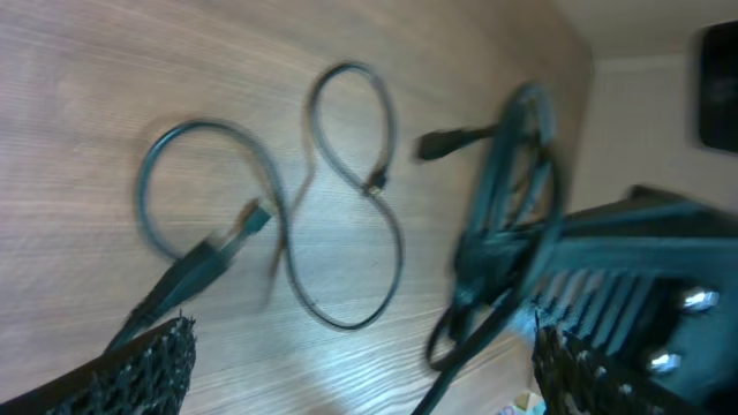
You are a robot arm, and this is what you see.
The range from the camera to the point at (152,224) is 25.6 cm.
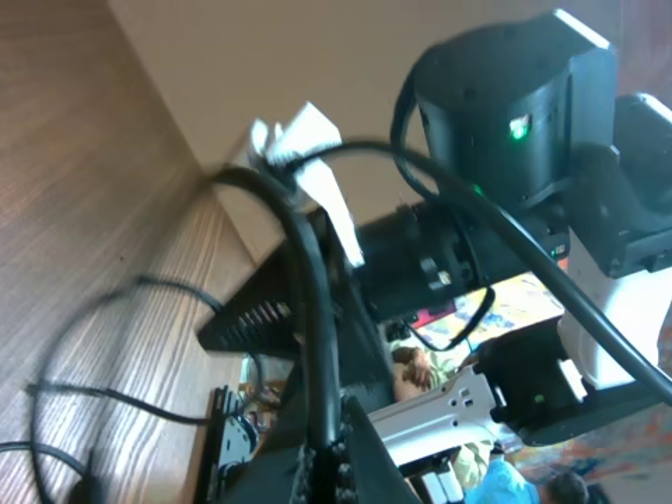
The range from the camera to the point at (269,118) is 80.9 cm.
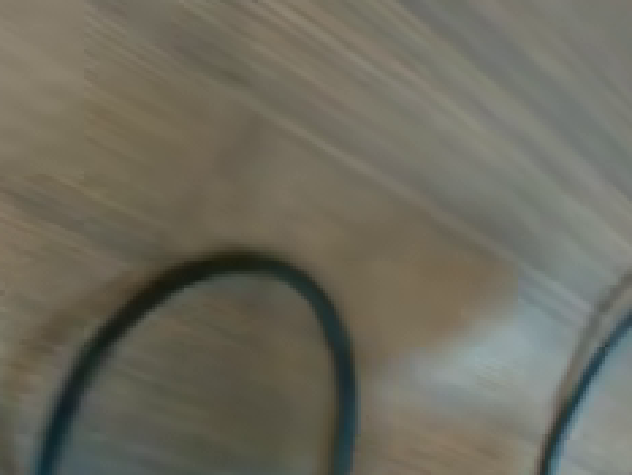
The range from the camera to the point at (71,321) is 23.2 cm.
